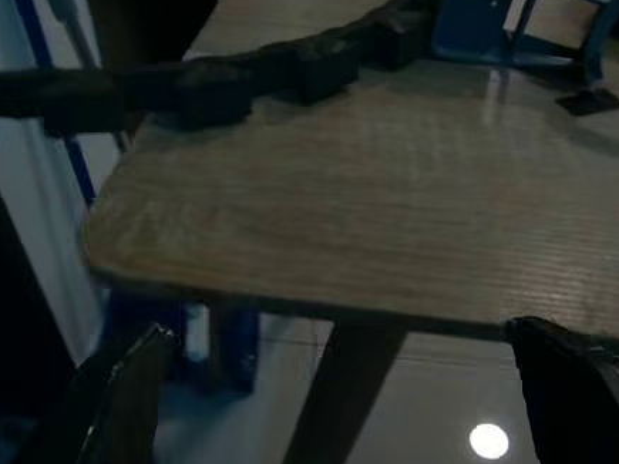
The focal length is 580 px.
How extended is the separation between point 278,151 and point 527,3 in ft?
0.53

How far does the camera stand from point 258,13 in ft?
1.24

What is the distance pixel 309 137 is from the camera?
0.877 ft

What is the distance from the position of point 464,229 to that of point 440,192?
0.076ft

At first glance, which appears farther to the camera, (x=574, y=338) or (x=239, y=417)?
(x=239, y=417)

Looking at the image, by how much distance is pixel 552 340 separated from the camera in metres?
0.09

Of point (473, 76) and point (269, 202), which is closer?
point (269, 202)

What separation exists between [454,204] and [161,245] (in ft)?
0.37

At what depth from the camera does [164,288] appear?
0.20 meters

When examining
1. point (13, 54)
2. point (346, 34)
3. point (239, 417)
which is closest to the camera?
point (346, 34)

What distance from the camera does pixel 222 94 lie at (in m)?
0.26

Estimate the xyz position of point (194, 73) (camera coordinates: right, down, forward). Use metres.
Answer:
(-0.051, -0.071, 0.265)

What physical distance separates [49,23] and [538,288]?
28.51 inches

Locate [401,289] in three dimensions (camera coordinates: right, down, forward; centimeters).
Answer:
(3.1, 1.9, 19.7)

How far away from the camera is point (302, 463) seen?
0.44 m

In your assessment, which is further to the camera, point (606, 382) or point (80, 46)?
point (80, 46)

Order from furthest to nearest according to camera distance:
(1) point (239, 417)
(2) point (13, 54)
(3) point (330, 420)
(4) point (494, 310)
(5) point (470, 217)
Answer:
(1) point (239, 417)
(2) point (13, 54)
(3) point (330, 420)
(5) point (470, 217)
(4) point (494, 310)

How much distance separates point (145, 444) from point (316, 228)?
13.4 cm

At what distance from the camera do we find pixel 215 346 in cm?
98.6

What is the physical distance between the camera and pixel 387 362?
372 mm

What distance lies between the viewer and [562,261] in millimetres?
209

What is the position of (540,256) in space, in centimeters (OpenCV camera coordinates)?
(8.3, 0.9, 21.1)
